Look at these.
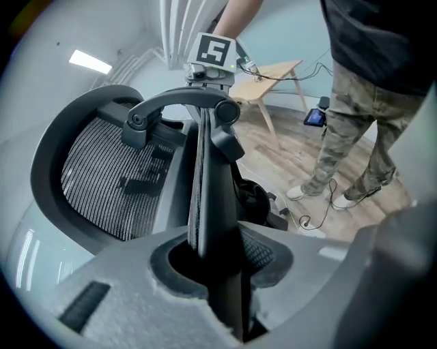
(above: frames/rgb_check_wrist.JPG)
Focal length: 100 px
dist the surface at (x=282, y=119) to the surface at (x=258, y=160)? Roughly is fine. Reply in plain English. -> Straight-line distance, the surface at (x=282, y=119) to the surface at (x=258, y=160): 3 feet.
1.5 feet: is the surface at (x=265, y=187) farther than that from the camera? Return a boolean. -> True
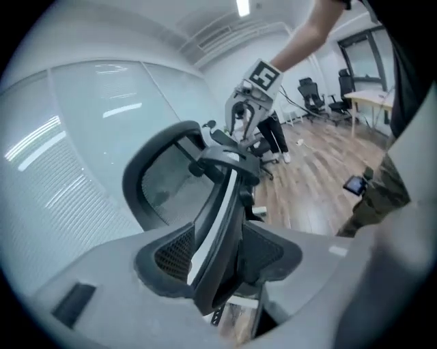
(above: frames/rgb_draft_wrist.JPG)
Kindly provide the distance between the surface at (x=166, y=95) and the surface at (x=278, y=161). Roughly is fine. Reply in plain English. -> The segment joining the surface at (x=166, y=95) and the surface at (x=278, y=161) has a length of 7 feet.
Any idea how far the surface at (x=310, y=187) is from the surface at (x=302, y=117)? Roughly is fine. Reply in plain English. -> Going straight from the surface at (x=310, y=187) to the surface at (x=302, y=117) covers 9 feet.
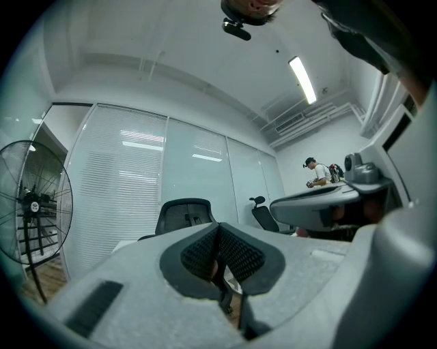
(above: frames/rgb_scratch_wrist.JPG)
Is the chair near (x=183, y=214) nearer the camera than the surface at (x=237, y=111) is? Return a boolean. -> True
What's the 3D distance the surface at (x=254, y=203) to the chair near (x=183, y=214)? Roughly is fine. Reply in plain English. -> The segment joining the surface at (x=254, y=203) and the chair near (x=183, y=214) has a length of 5 feet.
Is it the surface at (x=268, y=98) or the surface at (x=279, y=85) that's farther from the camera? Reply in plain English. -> Between the surface at (x=268, y=98) and the surface at (x=279, y=85), the one lying at greater depth is the surface at (x=268, y=98).
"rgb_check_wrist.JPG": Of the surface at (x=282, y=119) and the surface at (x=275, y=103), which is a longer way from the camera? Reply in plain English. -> Of the pair the surface at (x=282, y=119) and the surface at (x=275, y=103), the one farther out is the surface at (x=275, y=103).
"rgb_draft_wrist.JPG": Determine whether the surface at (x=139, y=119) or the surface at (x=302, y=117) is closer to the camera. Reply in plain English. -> Comparing the surface at (x=139, y=119) with the surface at (x=302, y=117), the nearer to the camera is the surface at (x=139, y=119).
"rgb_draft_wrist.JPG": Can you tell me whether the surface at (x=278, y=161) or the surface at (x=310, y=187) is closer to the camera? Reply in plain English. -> Out of the surface at (x=278, y=161) and the surface at (x=310, y=187), closest to the camera is the surface at (x=310, y=187).
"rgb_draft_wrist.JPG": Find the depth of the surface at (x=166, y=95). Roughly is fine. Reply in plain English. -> The range from the camera to the surface at (x=166, y=95) is 3 feet.
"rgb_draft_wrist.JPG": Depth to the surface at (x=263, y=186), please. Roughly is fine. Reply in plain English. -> From where the picture was taken, the surface at (x=263, y=186) is about 5 feet away.
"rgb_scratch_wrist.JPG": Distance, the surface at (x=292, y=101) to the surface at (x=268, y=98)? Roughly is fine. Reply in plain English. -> The estimated distance from the surface at (x=268, y=98) to the surface at (x=292, y=101) is 2 feet.
